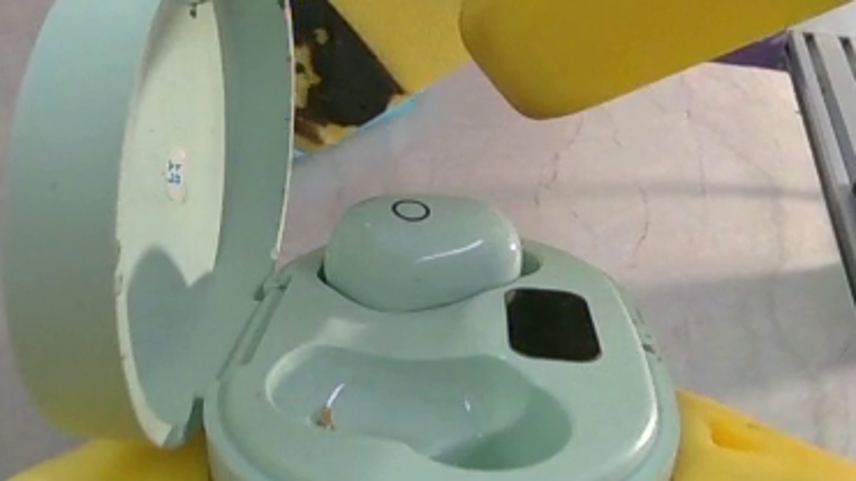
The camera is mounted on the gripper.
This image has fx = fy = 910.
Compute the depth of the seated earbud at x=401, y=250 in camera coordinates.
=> 3.8 inches
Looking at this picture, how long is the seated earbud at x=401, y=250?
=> 0.8 inches
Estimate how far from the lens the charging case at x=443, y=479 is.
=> 2.7 inches
